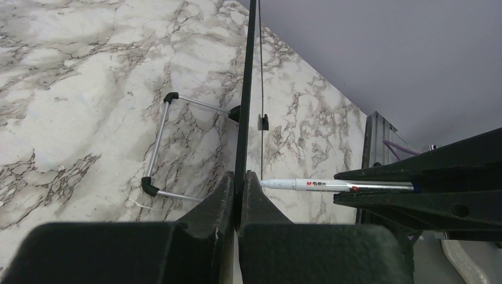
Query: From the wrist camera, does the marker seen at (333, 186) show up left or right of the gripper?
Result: Right.
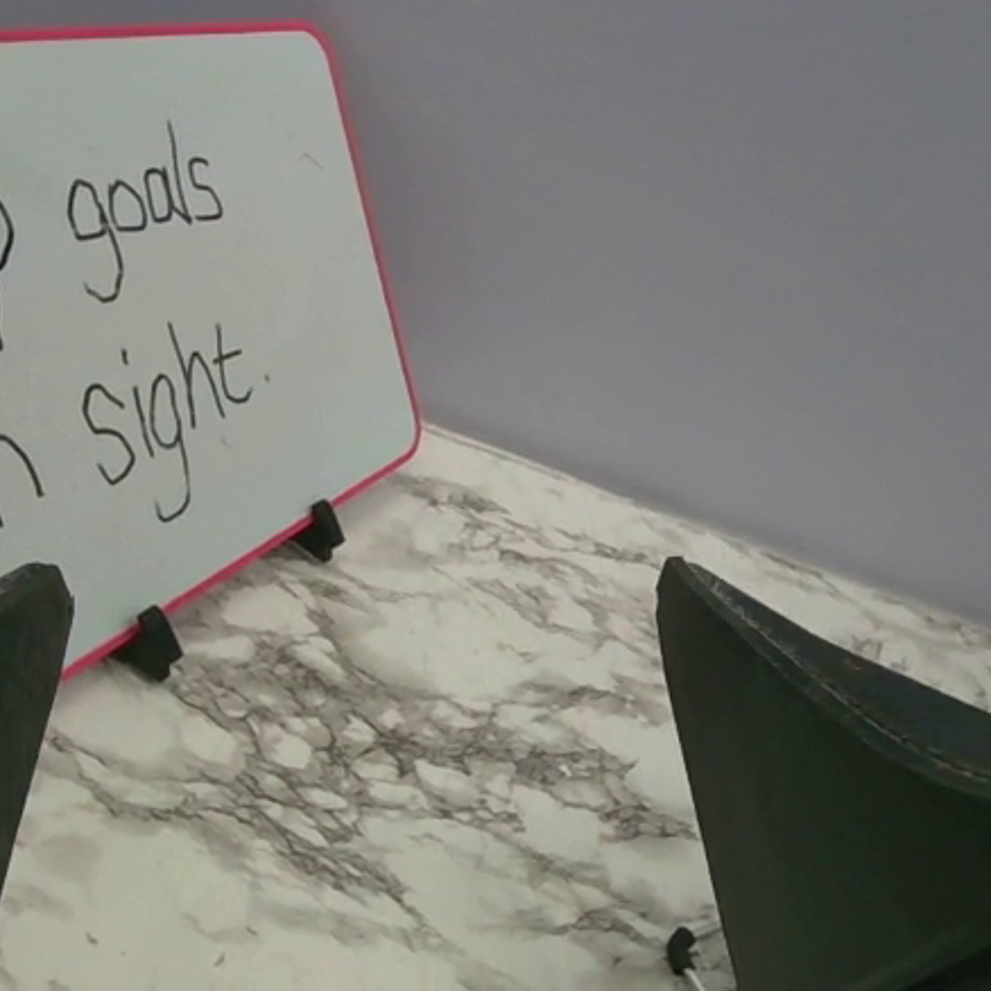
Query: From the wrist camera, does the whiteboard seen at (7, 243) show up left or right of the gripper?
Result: Left.
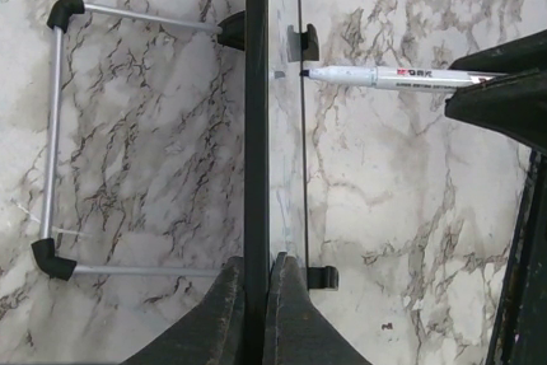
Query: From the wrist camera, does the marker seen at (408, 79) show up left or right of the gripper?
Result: Right.
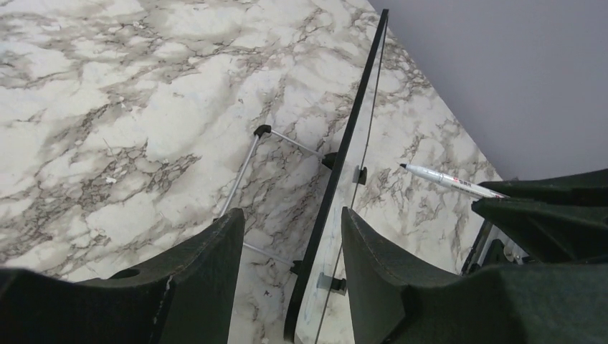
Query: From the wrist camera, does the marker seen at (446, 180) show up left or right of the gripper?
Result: Right.
